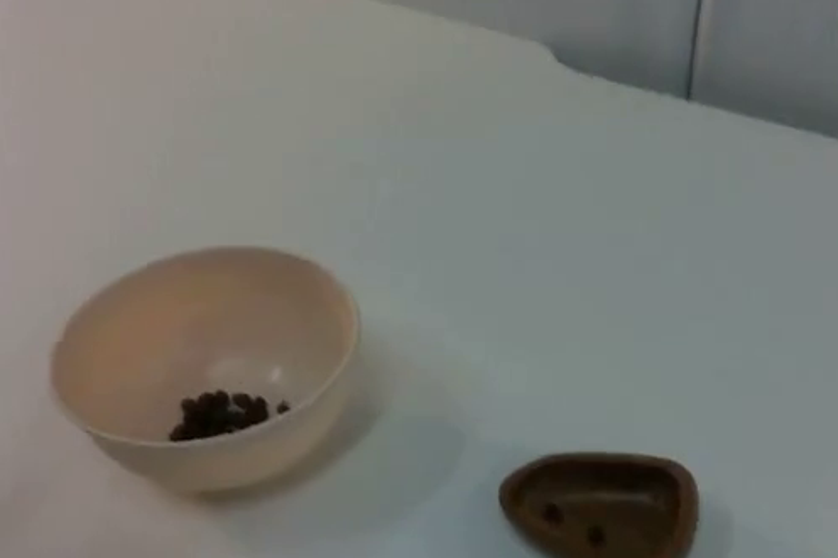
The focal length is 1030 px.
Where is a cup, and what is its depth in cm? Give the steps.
Position in the image: (636, 497)
Edges: (512, 524), (696, 524)
Size in the image = 696 - 512 = 184 px
Physical size: about 8.5 cm
Distance from the camera = focal length * physical size / size in the image = 1030 * 8.5 / 184 = 47.6 cm
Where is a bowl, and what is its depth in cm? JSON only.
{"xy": [188, 320], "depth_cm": 55.6}
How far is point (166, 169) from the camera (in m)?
0.73
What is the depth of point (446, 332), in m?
0.60
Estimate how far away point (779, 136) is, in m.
0.75
